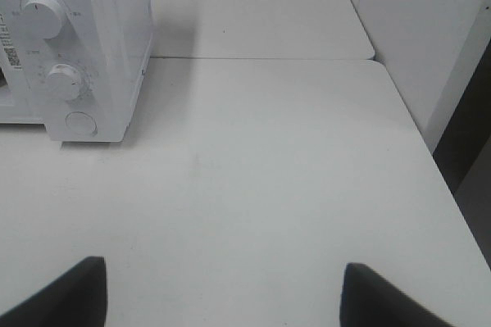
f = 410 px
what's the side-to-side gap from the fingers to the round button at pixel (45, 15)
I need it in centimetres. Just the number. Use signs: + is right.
-16.6

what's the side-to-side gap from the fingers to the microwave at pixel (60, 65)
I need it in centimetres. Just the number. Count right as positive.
-17.2

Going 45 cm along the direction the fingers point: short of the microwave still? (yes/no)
no

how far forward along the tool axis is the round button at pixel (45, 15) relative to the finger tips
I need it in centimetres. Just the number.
32.4

